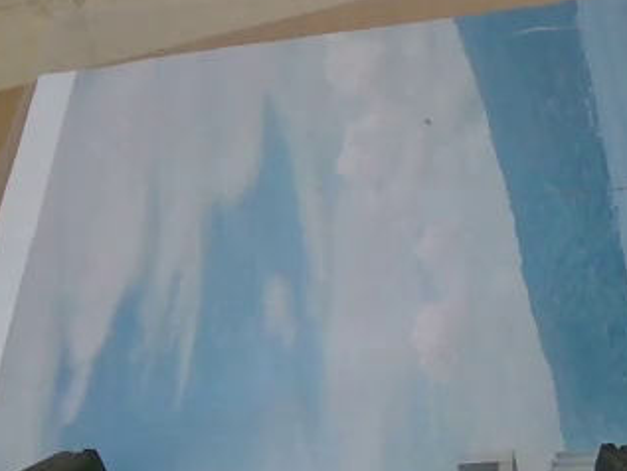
**Assess if point (572, 335) is at a larger distance from the camera than point (475, 181).**
no

**Assess if point (66, 442) is at a larger distance from the camera than point (93, 248).**
no

**Assess if point (196, 375) is at a larger distance from the camera than point (115, 133).**
no

**What's the camera's distance to point (564, 208)? I need it in cm. Round it.**
~23 centimeters

